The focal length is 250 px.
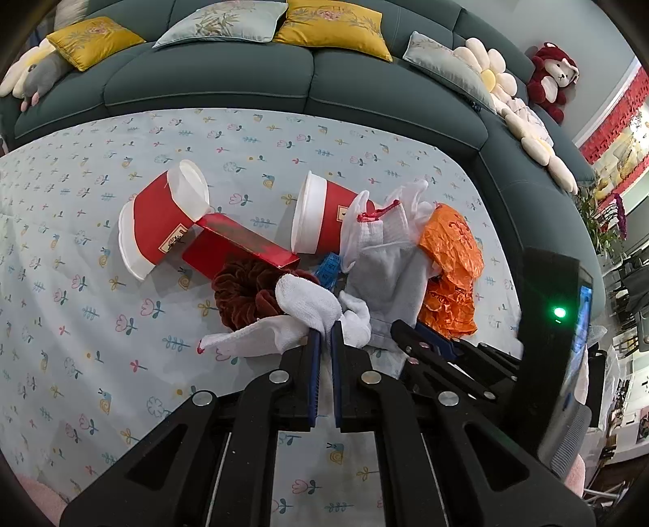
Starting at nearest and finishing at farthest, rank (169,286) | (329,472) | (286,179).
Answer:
1. (329,472)
2. (169,286)
3. (286,179)

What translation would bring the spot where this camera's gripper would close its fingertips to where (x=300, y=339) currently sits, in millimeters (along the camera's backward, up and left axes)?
(6, -4, 13)

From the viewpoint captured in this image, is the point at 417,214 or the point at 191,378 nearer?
the point at 191,378

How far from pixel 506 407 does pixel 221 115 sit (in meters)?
0.425

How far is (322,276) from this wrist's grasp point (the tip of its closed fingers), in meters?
0.078

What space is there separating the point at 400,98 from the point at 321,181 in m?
0.661

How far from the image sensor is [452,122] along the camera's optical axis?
695 mm

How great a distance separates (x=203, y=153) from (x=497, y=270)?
41.8 centimetres

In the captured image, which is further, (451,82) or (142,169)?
(451,82)

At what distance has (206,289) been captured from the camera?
0.192 m

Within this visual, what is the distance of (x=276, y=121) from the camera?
312 mm

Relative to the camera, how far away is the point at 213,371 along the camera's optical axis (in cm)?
16.5

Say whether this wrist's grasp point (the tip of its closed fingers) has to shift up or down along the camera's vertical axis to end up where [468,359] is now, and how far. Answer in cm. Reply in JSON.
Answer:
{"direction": "down", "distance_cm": 3.6}

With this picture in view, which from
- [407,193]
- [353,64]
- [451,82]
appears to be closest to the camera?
[407,193]

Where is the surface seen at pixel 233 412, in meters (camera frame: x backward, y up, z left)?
(-0.066, -0.048, 0.029)

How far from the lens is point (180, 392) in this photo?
14.9 centimetres

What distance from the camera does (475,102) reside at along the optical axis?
2.356ft

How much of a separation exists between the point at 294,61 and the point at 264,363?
786mm

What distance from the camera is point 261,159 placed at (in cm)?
27.1

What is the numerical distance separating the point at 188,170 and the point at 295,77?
61.6cm

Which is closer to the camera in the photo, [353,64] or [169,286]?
[169,286]

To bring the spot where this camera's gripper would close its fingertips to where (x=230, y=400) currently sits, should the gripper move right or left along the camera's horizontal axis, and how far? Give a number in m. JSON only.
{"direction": "left", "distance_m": 0.032}

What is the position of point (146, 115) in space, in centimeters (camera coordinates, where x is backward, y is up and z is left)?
(-26.4, 23.4, 28.1)

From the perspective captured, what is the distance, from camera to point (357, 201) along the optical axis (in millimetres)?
200

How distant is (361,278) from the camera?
196 millimetres

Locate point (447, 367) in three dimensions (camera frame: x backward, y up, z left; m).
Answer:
(-0.122, -0.060, -0.070)

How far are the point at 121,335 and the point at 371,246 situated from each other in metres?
0.223
